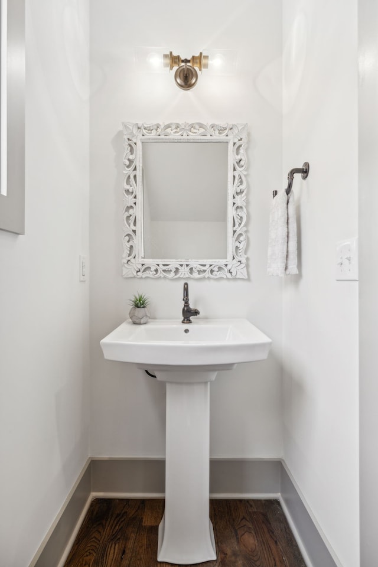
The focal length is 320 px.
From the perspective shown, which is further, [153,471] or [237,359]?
[153,471]

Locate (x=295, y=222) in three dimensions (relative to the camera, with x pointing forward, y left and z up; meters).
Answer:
(1.33, -0.44, 0.25)

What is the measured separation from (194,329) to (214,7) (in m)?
1.62

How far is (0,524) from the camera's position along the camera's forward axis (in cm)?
82

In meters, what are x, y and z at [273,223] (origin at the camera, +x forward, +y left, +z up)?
(1.41, -0.37, 0.26)

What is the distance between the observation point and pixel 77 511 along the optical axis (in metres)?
1.37

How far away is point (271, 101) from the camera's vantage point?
164 centimetres

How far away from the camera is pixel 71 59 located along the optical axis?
139 centimetres

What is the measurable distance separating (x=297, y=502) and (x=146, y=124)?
6.02 feet

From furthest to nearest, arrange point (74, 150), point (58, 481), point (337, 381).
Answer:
point (74, 150)
point (58, 481)
point (337, 381)

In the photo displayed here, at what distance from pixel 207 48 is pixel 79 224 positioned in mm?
1096

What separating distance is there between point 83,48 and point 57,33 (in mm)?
355

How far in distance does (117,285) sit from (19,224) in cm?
76

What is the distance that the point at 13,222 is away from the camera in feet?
2.85

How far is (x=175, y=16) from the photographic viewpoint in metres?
1.63

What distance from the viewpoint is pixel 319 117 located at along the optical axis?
46.2 inches

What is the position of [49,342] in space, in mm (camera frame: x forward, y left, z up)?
(1162, 501, -212)

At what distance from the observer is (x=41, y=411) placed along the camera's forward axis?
3.55 ft

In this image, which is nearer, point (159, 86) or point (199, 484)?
point (199, 484)

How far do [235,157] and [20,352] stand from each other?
129 cm

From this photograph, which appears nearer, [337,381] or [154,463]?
[337,381]

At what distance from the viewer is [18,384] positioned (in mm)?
928

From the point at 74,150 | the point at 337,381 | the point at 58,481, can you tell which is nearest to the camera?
the point at 337,381
